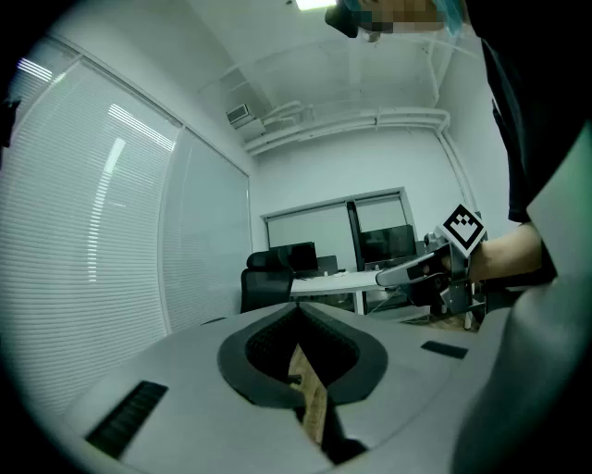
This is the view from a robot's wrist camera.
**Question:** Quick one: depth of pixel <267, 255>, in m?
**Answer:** about 1.249 metres

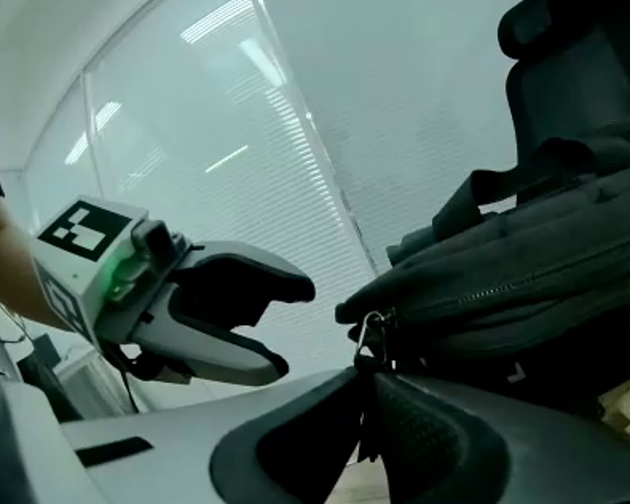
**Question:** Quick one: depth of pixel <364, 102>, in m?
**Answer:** about 0.836 metres

